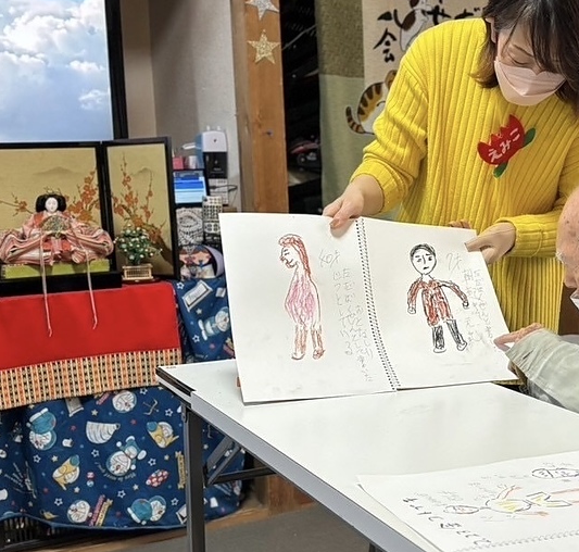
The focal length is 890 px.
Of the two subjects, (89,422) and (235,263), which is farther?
(89,422)

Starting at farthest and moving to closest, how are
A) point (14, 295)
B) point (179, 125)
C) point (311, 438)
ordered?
point (179, 125), point (14, 295), point (311, 438)

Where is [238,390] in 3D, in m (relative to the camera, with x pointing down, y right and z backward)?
(0.18, -0.08, -1.45)

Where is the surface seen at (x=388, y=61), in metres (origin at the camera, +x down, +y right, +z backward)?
(-0.70, 0.32, -2.91)

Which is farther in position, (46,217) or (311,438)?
(46,217)

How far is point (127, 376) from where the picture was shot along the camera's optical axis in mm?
2528

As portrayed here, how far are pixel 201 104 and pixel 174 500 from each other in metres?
1.33

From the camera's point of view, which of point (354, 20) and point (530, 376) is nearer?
point (530, 376)

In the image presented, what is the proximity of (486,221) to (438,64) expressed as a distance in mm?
308

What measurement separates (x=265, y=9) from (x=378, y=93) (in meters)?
0.48

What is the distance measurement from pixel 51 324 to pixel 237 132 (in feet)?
2.77

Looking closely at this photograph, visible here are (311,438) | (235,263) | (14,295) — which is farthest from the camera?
(14,295)

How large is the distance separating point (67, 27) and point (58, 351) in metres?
1.25

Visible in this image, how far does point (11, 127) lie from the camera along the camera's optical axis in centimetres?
309

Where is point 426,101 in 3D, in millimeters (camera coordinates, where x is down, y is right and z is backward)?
(-331, 260, -1682)

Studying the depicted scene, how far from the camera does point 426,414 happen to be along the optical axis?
128cm

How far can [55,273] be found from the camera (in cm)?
243

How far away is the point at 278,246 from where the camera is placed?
4.81 ft

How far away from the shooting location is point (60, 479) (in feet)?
8.11

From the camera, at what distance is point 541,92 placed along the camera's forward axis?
1.55 metres

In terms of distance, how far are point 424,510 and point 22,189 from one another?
77.0 inches

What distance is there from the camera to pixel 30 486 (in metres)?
2.49

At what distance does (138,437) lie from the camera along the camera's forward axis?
8.39ft
